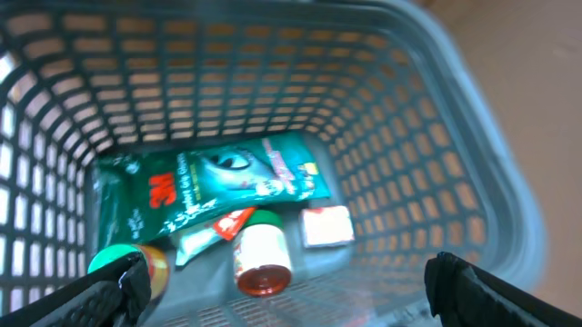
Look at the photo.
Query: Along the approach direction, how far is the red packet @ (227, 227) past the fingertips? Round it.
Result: about 20 centimeters
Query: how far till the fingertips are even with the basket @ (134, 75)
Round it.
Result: about 23 centimeters
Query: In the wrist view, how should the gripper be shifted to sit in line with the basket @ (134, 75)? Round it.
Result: left by 16 centimeters, up by 2 centimeters
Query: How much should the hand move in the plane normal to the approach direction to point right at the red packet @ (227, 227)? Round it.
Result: left by 7 centimeters, down by 14 centimeters
